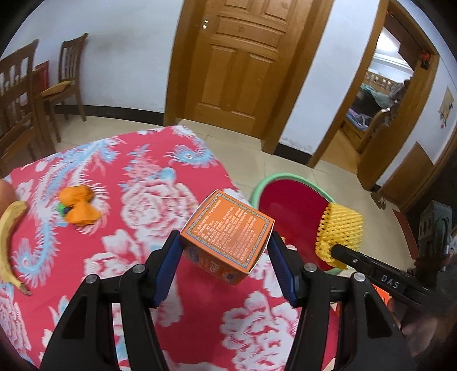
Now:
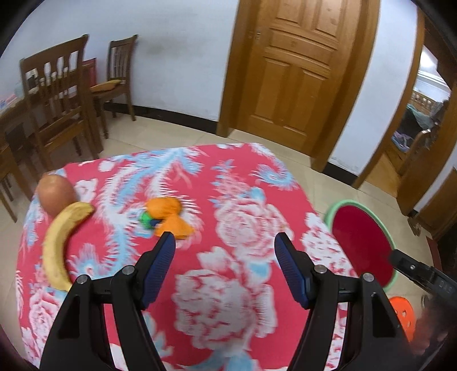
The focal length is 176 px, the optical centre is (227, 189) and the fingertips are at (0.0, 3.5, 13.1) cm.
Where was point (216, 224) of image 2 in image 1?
[122, 208]
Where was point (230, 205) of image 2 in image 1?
[137, 188]
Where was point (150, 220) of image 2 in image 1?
[63, 208]
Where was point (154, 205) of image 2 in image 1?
[65, 194]
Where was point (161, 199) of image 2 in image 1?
[72, 187]
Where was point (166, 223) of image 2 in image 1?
[75, 209]
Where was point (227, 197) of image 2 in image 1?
[136, 180]
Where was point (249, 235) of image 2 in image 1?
[153, 216]
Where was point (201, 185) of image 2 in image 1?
[114, 172]
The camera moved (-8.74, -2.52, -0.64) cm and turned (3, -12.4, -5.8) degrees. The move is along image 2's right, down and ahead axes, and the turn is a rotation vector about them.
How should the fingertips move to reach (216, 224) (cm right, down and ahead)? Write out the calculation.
Match in image 1: (122, 208)
Lens distortion: too large to triangulate
Depth by eye ~ 25.1 cm
Right of the camera = (x - centre x) * depth / focal length = (216 - 227) * 25.1 / 176 = -1.6 cm
Down from the camera = (y - centre y) * depth / focal length = (224 - 189) * 25.1 / 176 = 5.0 cm
Offset = (right, down, depth) - fingertips = (-1.6, 5.0, 25.1) - (0.0, 3.5, 13.1) = (-1.6, 1.5, 12.0) cm
Between the fingers? no
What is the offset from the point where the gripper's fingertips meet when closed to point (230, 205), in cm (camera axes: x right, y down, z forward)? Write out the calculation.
Match in image 1: (137, 188)
Lens distortion: too large to triangulate
Depth by eye ~ 28.0 cm
Right of the camera = (x - centre x) * depth / focal length = (230 - 227) * 28.0 / 176 = 0.5 cm
Down from the camera = (y - centre y) * depth / focal length = (205 - 189) * 28.0 / 176 = 2.5 cm
Offset = (right, down, depth) - fingertips = (0.5, 2.5, 28.0) - (0.0, 3.5, 13.1) = (0.5, -1.0, 14.9) cm
Between the fingers? no
